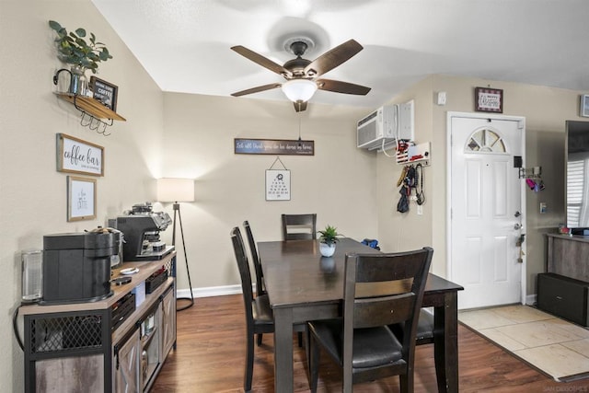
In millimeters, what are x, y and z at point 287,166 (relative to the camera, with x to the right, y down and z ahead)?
(-99, -436, 3686)

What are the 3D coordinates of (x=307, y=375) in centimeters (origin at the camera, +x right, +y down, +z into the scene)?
(10, 129, 185)

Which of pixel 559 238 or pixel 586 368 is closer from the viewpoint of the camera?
pixel 586 368

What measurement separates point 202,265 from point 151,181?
1.26 m

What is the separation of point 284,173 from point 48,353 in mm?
2891

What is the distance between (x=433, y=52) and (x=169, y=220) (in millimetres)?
2855

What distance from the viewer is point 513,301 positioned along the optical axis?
3.07m

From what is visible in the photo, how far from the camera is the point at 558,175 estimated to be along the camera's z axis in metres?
3.25

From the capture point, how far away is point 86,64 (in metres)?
1.49

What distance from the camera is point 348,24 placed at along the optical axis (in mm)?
2014

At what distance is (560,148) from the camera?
3240 mm

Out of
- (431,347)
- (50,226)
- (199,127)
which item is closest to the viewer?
(50,226)

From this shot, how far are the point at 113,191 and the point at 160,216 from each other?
45 cm

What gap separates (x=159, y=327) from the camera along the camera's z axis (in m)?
1.86

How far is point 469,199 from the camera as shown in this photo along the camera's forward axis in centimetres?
292

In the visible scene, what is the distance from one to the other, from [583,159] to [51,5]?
4.81 metres

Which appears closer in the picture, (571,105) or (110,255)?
(110,255)

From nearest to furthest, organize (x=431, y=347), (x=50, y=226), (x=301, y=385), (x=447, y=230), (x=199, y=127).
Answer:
(x=50, y=226) → (x=301, y=385) → (x=431, y=347) → (x=447, y=230) → (x=199, y=127)

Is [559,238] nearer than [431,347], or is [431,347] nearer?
[431,347]

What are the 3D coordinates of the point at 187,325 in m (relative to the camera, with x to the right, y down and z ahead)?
(-1.09, 1.31, 2.61)

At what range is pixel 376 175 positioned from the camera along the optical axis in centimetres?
400

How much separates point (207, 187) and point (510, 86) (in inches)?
155

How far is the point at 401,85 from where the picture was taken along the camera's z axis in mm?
3158
